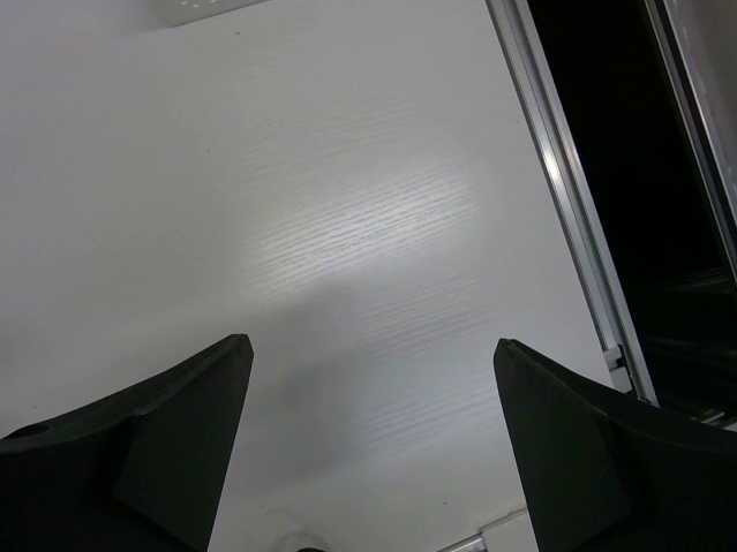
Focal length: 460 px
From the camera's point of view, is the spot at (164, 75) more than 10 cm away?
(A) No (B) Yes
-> B
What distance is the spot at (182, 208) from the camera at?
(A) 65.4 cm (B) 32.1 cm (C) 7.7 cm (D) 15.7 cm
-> B
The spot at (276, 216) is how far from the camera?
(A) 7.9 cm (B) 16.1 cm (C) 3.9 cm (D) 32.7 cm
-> D
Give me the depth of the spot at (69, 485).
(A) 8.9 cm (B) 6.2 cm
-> B
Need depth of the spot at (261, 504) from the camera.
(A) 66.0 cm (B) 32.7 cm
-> B
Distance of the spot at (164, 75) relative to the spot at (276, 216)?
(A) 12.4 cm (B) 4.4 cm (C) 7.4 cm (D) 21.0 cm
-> A
